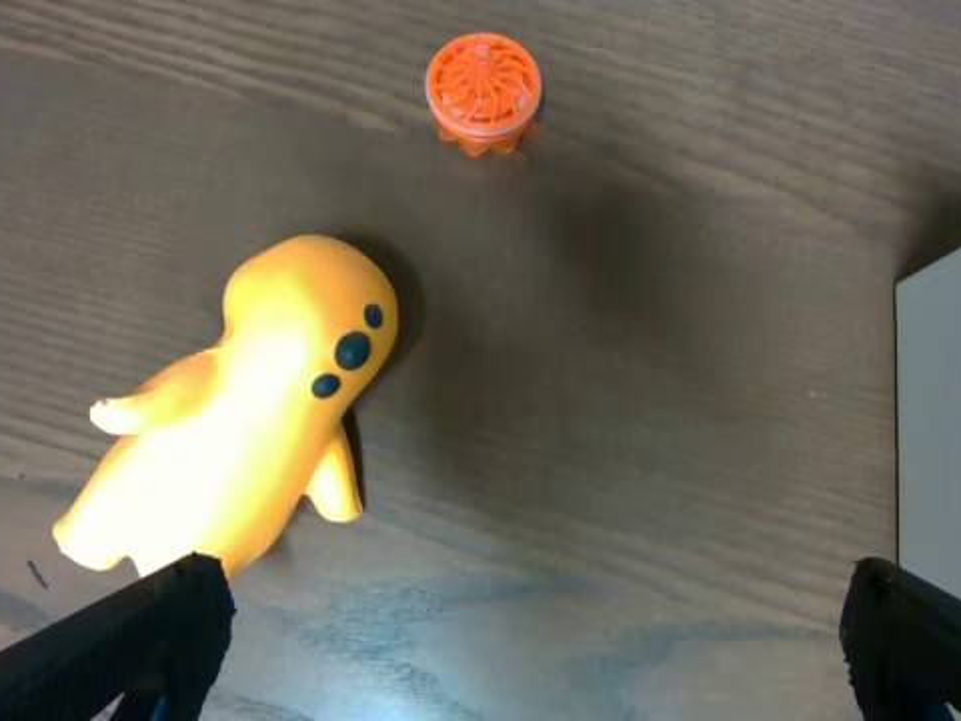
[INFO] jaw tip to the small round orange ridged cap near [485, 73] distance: 9.9 inches
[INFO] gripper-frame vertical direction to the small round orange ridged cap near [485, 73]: up
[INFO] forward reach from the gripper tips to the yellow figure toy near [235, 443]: 4.2 inches
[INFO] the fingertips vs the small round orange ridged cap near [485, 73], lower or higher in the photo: lower
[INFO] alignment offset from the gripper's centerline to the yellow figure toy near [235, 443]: 3.7 inches left, 1.8 inches down
